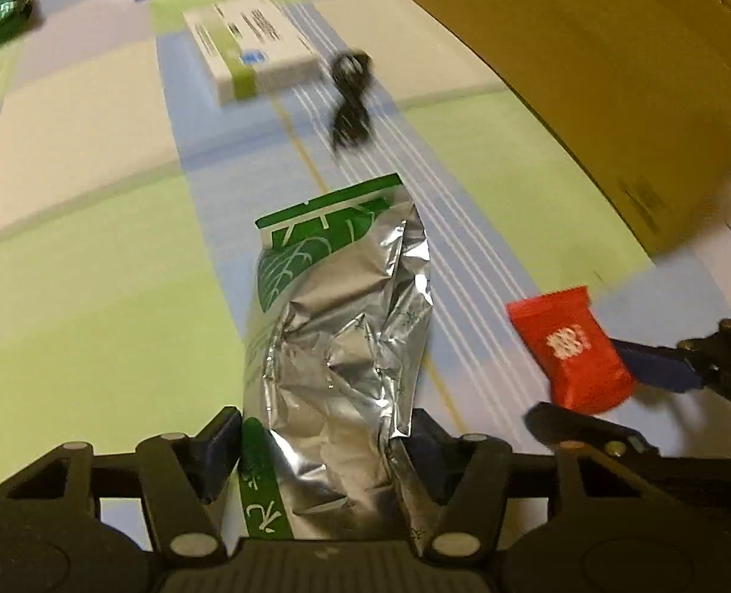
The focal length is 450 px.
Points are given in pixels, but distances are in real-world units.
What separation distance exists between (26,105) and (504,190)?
36.4cm

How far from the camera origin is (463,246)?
23.0 centimetres

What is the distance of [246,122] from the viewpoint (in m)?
0.260

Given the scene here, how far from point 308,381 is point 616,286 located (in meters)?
0.193

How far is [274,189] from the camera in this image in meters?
0.236

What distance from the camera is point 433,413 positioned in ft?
0.605

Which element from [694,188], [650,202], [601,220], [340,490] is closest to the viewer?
[340,490]

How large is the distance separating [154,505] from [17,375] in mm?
167

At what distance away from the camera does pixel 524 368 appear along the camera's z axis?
199mm

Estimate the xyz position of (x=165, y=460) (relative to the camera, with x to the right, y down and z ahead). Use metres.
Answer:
(-0.041, 0.035, 0.083)

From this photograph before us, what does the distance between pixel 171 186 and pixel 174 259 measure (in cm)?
5.1

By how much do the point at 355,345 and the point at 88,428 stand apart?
0.128m

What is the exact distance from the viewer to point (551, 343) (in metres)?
0.187

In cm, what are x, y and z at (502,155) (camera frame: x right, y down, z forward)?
(8.9, -9.0, 26.9)

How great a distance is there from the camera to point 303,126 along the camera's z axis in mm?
262

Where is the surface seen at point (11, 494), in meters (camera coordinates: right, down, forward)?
(-0.066, 0.038, 0.059)

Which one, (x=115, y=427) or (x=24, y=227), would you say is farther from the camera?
(x=24, y=227)

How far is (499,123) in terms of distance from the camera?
11.25 inches

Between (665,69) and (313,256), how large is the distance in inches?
8.39

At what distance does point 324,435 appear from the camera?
0.123 metres

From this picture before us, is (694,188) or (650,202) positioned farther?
(650,202)

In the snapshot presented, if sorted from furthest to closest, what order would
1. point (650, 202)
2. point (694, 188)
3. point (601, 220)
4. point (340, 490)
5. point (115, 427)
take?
point (601, 220)
point (650, 202)
point (694, 188)
point (115, 427)
point (340, 490)

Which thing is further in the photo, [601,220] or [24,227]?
[601,220]
